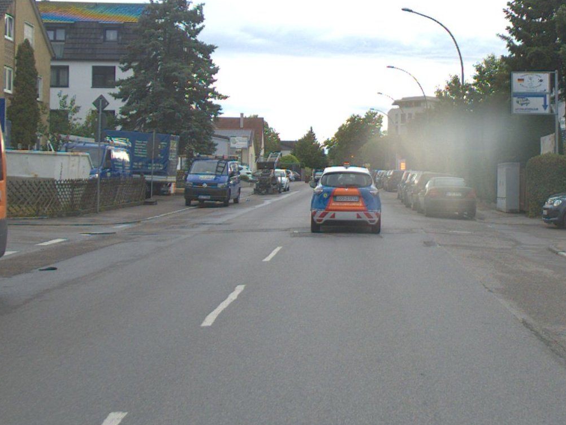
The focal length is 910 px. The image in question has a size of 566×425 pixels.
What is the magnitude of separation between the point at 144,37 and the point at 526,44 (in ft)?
79.7

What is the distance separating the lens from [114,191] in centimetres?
3441

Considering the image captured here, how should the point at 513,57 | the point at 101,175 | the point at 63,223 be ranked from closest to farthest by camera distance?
the point at 63,223 < the point at 101,175 < the point at 513,57

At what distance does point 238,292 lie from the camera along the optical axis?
11.5m

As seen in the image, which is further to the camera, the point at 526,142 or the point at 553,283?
the point at 526,142

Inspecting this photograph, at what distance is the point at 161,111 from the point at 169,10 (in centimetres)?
562

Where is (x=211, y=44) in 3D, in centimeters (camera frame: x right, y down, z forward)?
(-401, -895, 5159)

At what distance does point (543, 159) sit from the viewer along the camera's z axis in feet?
94.4

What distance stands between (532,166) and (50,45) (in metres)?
35.0

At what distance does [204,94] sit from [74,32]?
1517 cm

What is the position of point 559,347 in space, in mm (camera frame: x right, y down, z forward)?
(2458, 1152, 7987)

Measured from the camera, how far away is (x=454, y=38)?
164 ft

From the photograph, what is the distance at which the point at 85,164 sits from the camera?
110ft

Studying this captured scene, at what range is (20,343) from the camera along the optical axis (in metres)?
8.55

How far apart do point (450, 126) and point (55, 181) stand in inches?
1006

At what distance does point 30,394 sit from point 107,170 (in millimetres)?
29823

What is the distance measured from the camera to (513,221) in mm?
28405

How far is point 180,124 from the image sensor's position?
50.6 metres

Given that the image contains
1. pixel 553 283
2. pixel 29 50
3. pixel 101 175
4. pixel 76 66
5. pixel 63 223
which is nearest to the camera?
pixel 553 283

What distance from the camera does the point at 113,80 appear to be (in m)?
62.1

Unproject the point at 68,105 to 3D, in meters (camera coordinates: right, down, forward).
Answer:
(-14.12, -6.79, 62.01)

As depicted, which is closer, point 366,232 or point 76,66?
point 366,232

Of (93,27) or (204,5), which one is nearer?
(204,5)
